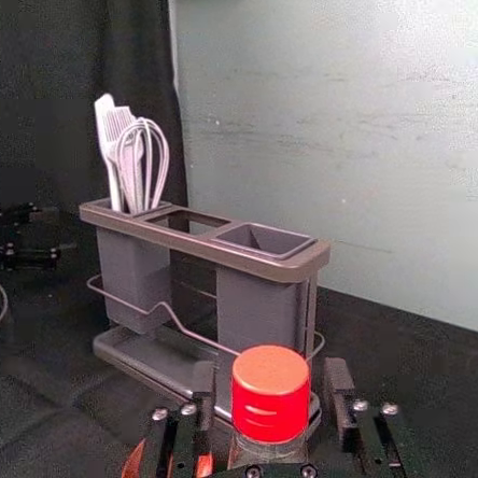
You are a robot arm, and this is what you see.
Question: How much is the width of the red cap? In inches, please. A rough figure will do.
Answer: 1 in

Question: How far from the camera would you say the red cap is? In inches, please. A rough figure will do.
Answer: 6 in

